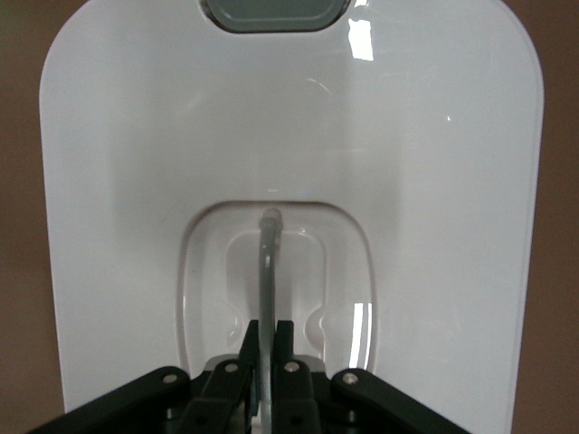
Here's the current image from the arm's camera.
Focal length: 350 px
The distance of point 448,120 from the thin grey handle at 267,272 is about 100 mm.
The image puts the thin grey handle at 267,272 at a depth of 151 mm.
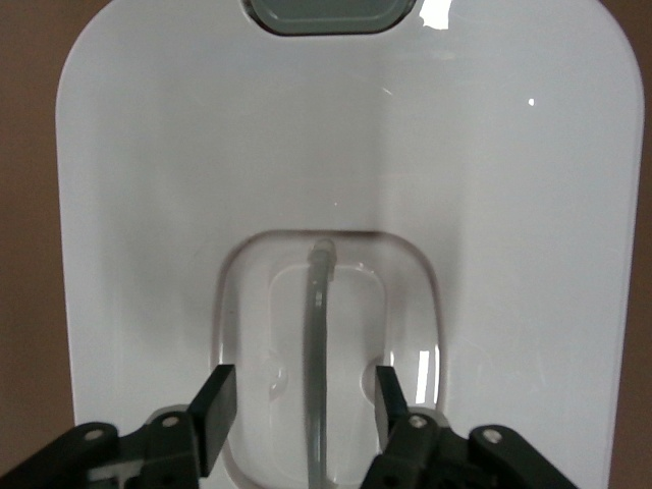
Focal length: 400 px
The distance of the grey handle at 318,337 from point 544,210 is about 100 mm.
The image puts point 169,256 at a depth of 163 mm.
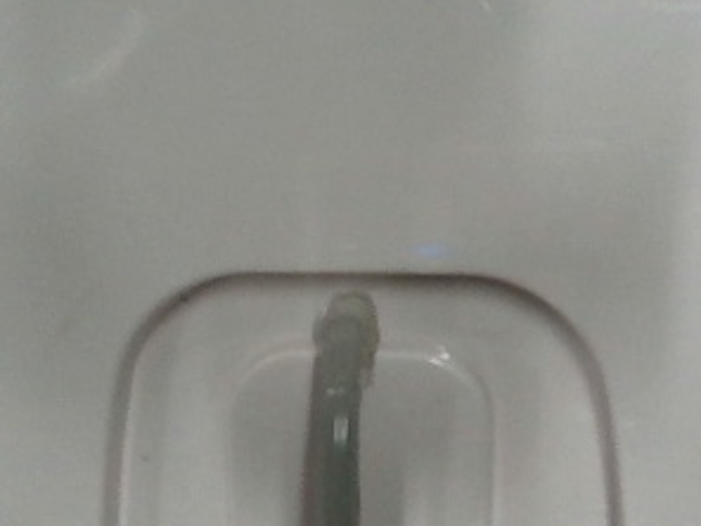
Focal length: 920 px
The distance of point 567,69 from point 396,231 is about 39 mm.
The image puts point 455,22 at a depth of 152 mm.
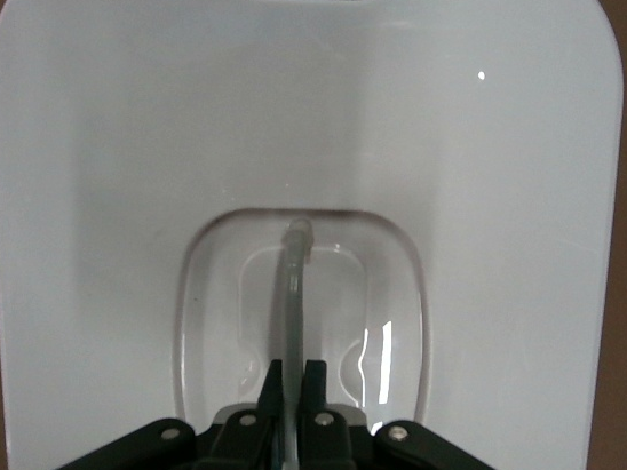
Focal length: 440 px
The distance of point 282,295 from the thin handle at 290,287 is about 8 mm.
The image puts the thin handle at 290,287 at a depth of 160 mm.
